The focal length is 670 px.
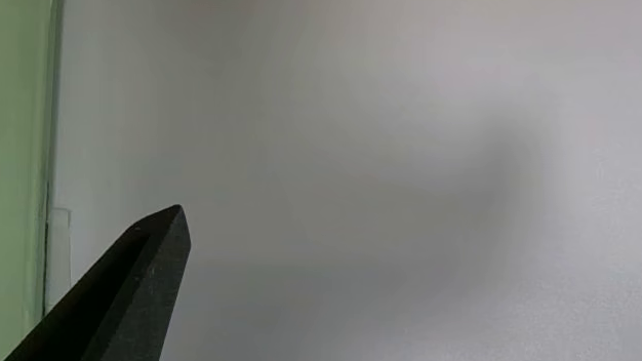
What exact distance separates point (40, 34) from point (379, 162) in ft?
0.38

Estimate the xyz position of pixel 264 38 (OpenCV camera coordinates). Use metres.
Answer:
(-0.018, -0.045, 0.224)

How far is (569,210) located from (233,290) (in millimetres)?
111

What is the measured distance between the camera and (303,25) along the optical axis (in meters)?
0.22

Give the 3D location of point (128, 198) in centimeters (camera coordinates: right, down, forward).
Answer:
(-6.1, 0.6, 22.0)

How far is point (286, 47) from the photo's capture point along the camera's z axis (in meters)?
0.22

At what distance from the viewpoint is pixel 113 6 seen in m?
0.23

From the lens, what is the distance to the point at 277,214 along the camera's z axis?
21.6 centimetres

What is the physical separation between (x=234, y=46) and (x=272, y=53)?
12mm

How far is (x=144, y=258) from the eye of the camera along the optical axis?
0.10 metres

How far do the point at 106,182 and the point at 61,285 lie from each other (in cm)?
3.6

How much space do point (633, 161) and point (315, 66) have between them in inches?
4.22

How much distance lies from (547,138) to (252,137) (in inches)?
3.73

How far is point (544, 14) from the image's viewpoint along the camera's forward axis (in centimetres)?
21.7

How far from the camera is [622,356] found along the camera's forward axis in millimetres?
200

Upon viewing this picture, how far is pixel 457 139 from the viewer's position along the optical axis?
21.4 cm

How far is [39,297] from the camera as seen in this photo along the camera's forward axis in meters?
0.22

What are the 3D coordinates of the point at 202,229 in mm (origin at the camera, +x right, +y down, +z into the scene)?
(-37, 16, 217)
